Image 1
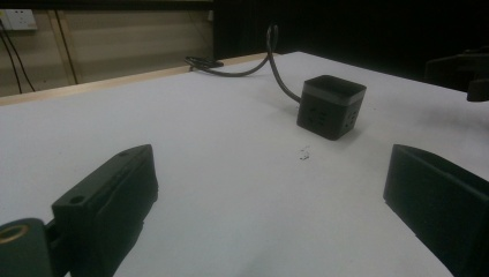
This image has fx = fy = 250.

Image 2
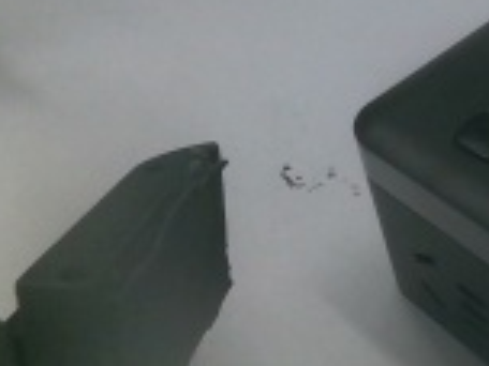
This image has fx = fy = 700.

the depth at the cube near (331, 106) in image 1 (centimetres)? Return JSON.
{"value_cm": 28.2}

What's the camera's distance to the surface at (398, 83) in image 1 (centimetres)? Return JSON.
{"value_cm": 52.3}

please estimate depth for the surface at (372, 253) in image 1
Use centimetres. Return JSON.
{"value_cm": 17.6}

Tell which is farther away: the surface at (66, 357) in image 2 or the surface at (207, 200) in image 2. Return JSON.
{"value": "surface at (207, 200) in image 2"}

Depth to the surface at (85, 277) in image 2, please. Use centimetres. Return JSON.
{"value_cm": 7.4}

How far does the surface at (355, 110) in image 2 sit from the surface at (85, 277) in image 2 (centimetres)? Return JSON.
{"value_cm": 18.0}

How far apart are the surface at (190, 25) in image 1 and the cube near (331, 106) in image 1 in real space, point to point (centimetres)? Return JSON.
{"value_cm": 145.1}

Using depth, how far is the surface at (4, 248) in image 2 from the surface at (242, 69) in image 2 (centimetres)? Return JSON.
{"value_cm": 10.5}

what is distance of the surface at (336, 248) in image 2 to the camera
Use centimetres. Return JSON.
{"value_cm": 20.1}

